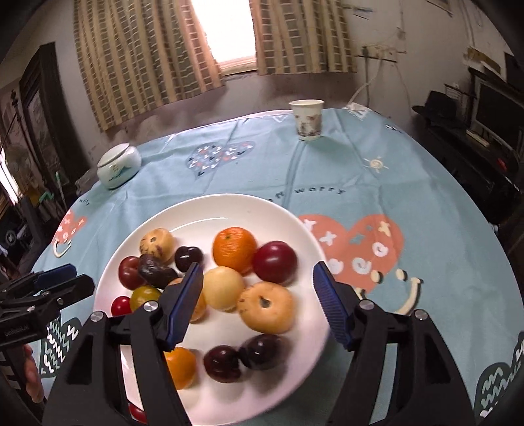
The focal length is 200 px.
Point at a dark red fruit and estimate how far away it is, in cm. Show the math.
Pixel: (275, 261)
Endpoints: (253, 257), (297, 266)
Apparent span = sqrt((297 - 253)^2 + (266 - 257)^2) = 45 px
Actual span: about 3.9 cm
Depth = focal length * actual span / apparent span = 200 * 3.9 / 45 = 17.3 cm
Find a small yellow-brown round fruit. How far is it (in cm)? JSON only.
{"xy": [224, 284], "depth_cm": 15.6}
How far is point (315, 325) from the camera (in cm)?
13.0
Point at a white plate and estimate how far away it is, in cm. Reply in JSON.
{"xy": [275, 385], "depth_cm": 10.6}
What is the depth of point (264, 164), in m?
0.361
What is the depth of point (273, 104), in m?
0.954
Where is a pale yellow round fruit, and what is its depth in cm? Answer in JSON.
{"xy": [266, 305], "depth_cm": 14.2}
